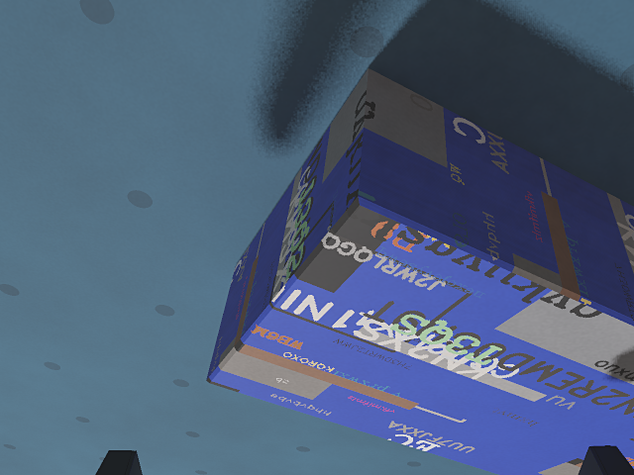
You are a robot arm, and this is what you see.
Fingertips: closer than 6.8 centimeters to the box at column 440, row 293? yes
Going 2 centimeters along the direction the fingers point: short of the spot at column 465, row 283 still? no
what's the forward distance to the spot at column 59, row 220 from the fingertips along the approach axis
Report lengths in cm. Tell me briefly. That'd be 6.6 centimeters.
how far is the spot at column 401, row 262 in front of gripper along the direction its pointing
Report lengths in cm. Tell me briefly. 1.0 centimeters more.
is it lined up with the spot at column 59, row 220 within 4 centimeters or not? no
